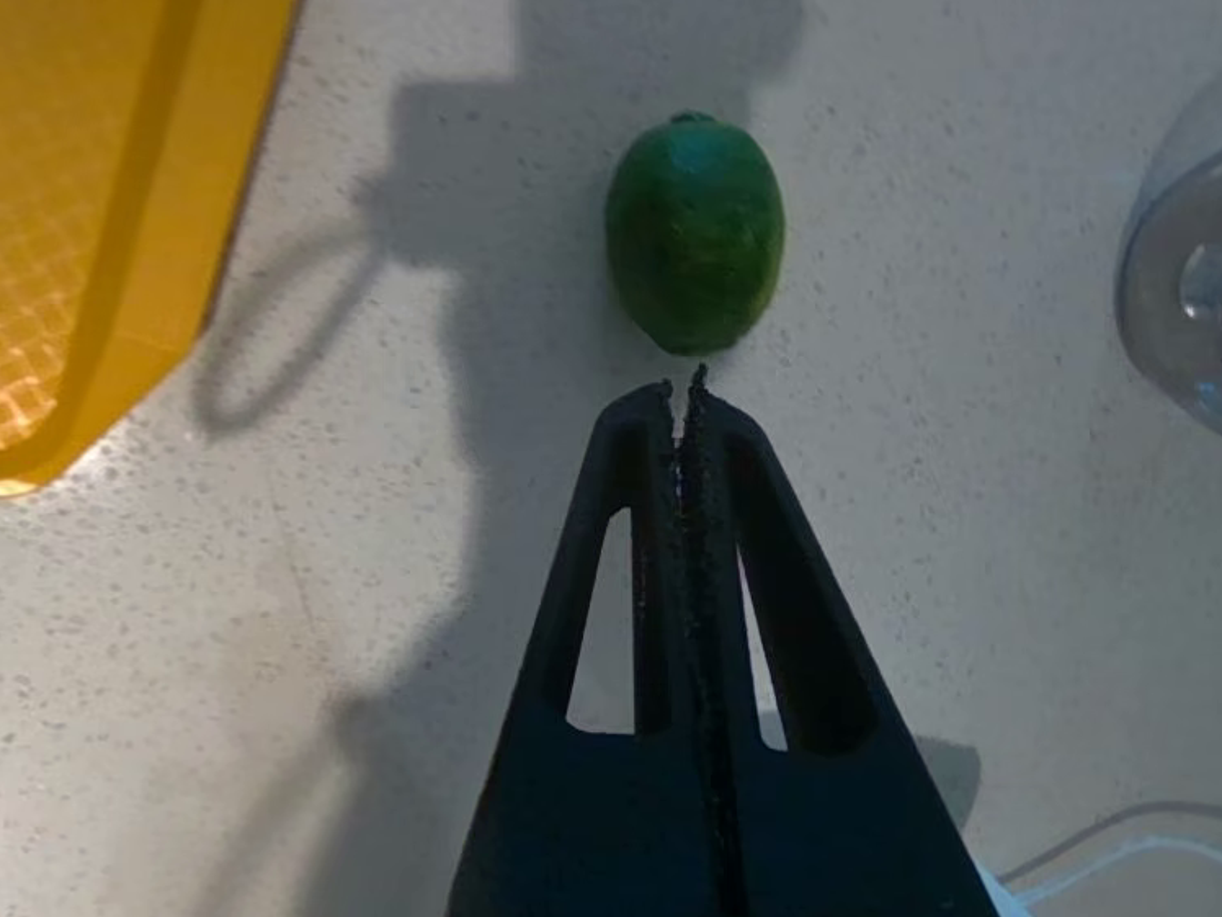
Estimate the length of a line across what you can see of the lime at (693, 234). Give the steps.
Physical span ≈ 6.2 cm
Edge pixels: (605, 234), (784, 234)
Apparent span = 784 - 605 = 179 px
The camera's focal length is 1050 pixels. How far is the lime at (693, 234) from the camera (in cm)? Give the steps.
Depth = focal length × physical span / apparent span = 1050 × 6.2 / 179 = 36.4 cm
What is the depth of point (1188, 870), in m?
0.602
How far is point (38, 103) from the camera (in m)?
0.336
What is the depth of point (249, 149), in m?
0.333
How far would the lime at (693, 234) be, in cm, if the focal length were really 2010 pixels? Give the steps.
Depth = focal length × physical span / apparent span = 2010 × 6.2 / 179 = 69.6 cm
